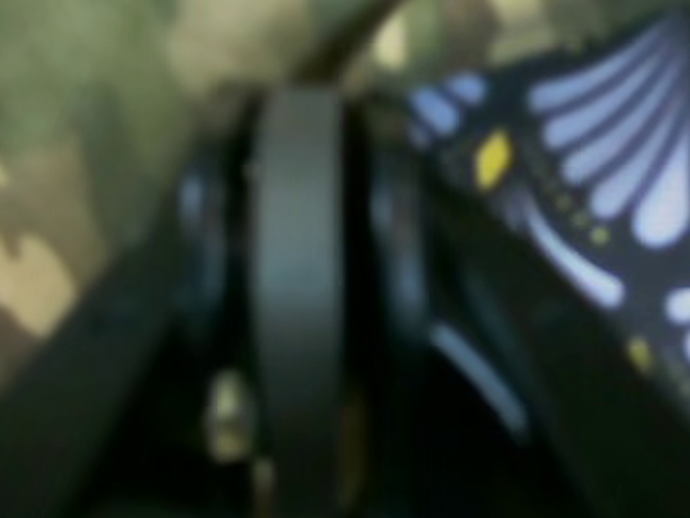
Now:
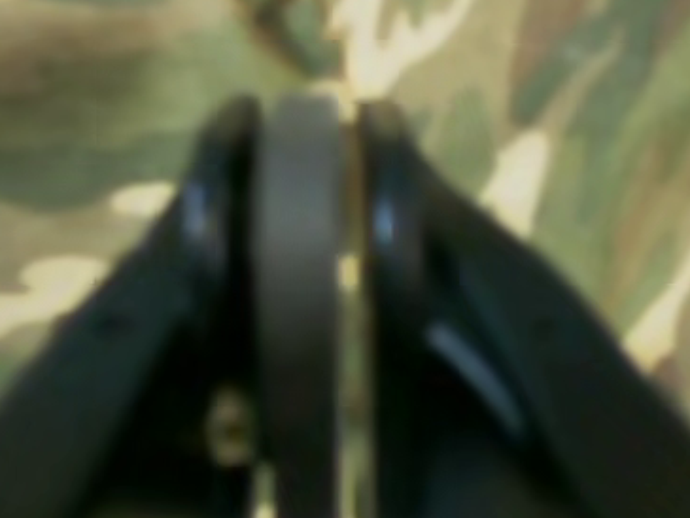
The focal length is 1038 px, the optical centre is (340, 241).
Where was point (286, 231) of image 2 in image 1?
moved
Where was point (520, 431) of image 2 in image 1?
on the gripper
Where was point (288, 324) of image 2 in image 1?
moved
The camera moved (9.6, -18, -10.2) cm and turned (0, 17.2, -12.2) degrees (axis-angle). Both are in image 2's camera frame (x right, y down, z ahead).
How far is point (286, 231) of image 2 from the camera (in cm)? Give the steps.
In image 1: it moved, so can't triangulate
Depth by eye: about 9.1 cm
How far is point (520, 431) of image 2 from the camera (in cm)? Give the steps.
In image 1: it moves with the camera, so can't triangulate
Depth by eye: about 7.6 cm
